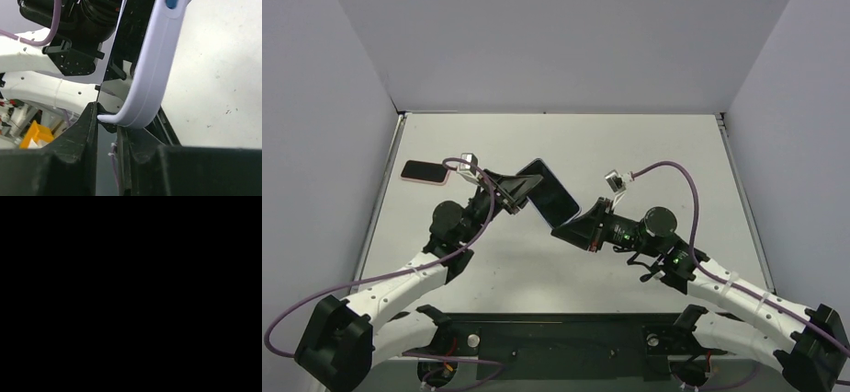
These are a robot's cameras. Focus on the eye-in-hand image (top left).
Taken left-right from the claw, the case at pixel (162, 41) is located 2 centimetres right.
